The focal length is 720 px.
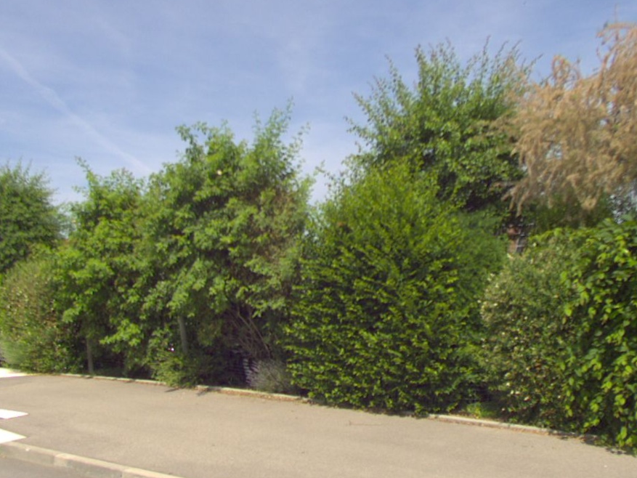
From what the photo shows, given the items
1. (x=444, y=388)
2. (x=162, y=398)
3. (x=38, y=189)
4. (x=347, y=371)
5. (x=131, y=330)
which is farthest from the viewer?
(x=38, y=189)

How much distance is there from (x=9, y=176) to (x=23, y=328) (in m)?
4.61

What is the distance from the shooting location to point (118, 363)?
12376 mm

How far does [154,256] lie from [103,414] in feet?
8.56

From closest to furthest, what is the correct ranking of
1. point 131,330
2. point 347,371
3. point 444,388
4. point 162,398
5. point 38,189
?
point 444,388
point 347,371
point 162,398
point 131,330
point 38,189

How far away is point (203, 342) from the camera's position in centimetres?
988

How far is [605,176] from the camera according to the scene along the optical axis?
7519 mm

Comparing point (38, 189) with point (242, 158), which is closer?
point (242, 158)

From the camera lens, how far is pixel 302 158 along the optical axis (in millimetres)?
10172

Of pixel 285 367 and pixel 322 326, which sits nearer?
pixel 322 326

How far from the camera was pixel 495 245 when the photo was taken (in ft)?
28.5

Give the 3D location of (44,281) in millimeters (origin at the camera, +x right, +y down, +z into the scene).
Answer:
(-4841, 711, 12448)

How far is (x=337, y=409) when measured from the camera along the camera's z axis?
831 centimetres

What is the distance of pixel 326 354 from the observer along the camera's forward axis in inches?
342

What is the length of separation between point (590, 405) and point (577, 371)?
1.57 ft

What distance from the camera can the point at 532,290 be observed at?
7304 mm

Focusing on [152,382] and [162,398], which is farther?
[152,382]

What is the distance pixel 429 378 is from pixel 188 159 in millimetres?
4140

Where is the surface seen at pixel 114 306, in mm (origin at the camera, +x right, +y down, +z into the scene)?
(-3202, 1028, 11102)

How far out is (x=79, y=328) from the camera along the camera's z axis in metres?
12.5

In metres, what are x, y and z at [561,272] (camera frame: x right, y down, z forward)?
(2.32, 0.33, 7.15)

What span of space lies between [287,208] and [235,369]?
2802 mm

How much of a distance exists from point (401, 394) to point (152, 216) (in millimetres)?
4568
